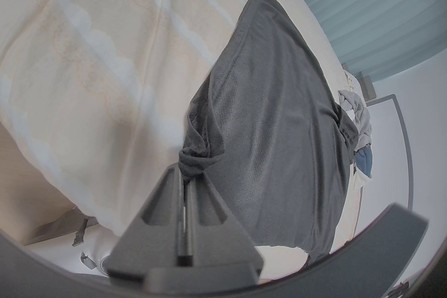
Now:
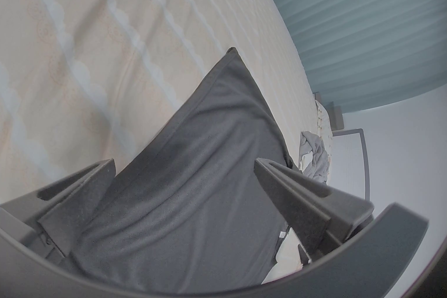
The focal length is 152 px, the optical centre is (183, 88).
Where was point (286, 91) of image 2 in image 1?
[315, 45]
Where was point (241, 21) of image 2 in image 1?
out of view
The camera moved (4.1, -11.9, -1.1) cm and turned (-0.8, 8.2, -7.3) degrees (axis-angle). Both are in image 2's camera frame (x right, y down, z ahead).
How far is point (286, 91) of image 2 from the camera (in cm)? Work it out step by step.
Match in image 1: (315, 45)
Lens distortion: too large to triangulate
Depth by eye ≈ 52.4 cm
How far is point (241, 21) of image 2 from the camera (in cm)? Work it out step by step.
Match in image 1: out of view, so can't triangulate
Depth by eye ≈ 38.6 cm
